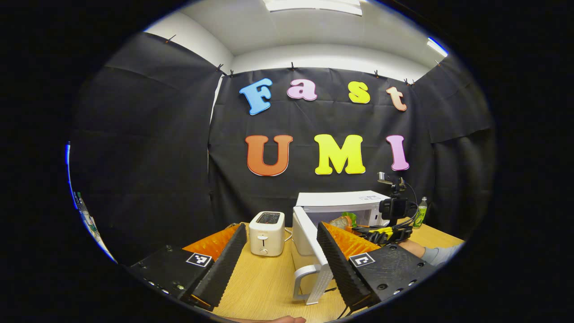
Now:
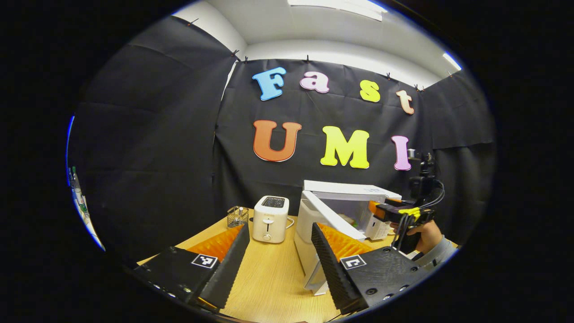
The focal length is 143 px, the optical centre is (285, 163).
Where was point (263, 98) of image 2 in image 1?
[251, 112]
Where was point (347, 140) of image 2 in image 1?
[340, 146]
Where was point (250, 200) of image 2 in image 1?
[249, 215]
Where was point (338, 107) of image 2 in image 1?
[328, 114]
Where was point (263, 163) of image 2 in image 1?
[258, 178]
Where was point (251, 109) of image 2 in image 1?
[242, 125]
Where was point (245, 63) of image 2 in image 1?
[231, 77]
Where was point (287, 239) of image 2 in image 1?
[284, 252]
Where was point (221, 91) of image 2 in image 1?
[210, 108]
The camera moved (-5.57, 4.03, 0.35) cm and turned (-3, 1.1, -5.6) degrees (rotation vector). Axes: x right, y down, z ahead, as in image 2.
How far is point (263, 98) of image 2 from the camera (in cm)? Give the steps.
Same point in image 1: (251, 112)
Lens distortion: too large to triangulate
Estimated depth ≈ 92.9 cm
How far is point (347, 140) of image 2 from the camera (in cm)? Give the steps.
Same point in image 1: (340, 146)
Lens distortion: small
Without the rotation = (340, 146) rotated by (3, -1.1, 5.6) degrees = (339, 144)
Disparity in x = 339 − 347 = -8 px, too small to triangulate
Estimated depth ≈ 87.7 cm
